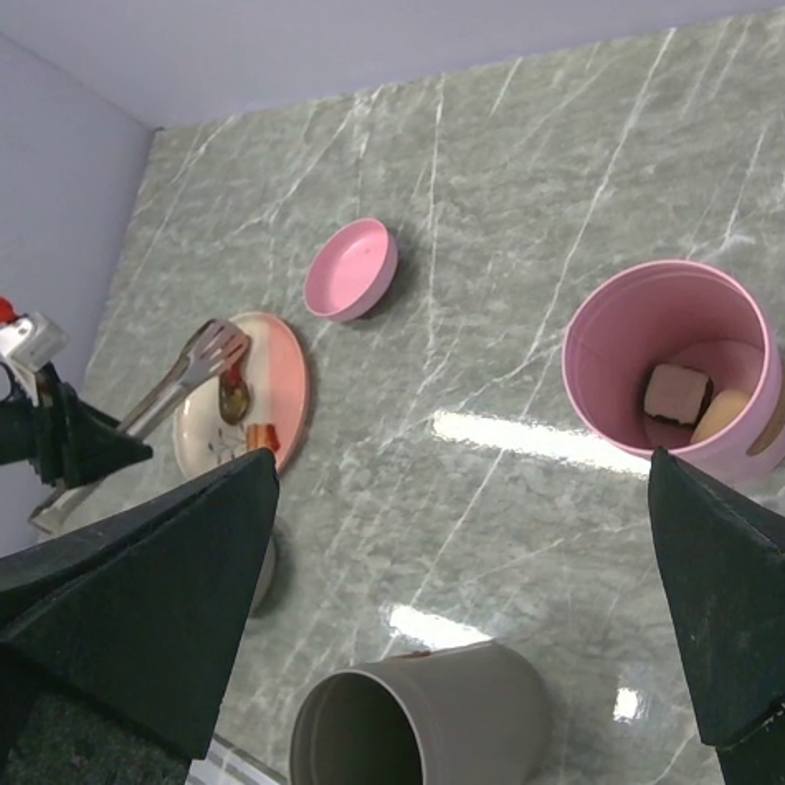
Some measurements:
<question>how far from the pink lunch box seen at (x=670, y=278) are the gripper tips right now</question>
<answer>25.1 cm</answer>
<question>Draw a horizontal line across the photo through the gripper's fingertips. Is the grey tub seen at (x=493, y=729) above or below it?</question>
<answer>below</answer>
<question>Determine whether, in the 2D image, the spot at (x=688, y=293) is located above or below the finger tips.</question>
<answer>above</answer>
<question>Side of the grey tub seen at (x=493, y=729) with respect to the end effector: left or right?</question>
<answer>right</answer>
